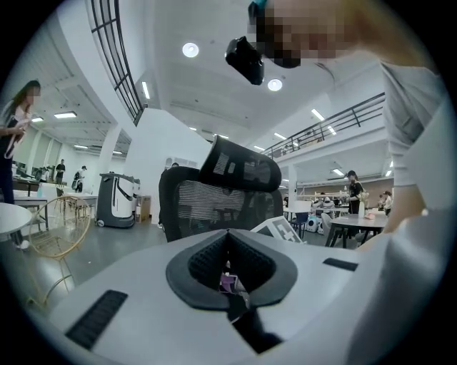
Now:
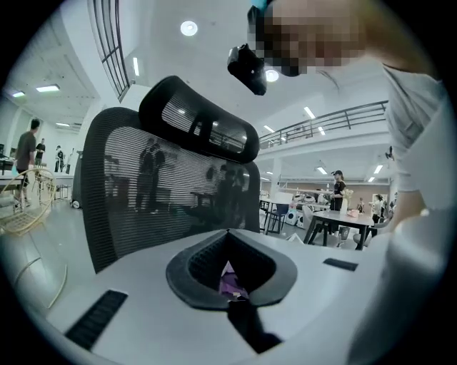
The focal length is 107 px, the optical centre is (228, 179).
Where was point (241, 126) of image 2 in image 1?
[265, 163]
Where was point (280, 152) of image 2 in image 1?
[294, 159]
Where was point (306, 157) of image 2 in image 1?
[321, 161]
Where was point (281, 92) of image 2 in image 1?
[287, 98]
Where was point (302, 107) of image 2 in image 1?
[309, 110]
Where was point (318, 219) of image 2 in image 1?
[336, 226]
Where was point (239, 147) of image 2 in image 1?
[266, 181]
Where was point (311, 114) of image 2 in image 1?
[320, 116]
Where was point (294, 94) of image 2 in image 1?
[300, 99]
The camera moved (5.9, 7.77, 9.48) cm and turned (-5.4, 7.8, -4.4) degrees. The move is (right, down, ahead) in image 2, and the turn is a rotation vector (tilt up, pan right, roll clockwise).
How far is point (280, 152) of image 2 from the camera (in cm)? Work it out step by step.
In image 1: (294, 159)
Lens distortion: too large to triangulate
Depth by eye ≈ 367.1 cm
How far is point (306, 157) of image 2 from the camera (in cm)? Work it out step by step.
In image 1: (321, 161)
Lens distortion: too large to triangulate
Depth by eye ≈ 324.4 cm
